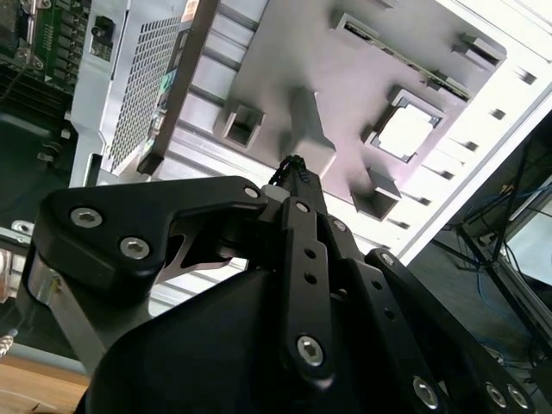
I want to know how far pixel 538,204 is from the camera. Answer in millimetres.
1213 millimetres.
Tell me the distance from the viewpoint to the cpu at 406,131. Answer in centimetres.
34.0 centimetres.
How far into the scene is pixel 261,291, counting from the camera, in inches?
3.3 inches.
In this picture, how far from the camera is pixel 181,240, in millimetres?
99 millimetres.
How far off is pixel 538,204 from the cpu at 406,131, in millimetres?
1197 millimetres.
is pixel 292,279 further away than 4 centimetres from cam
Yep.
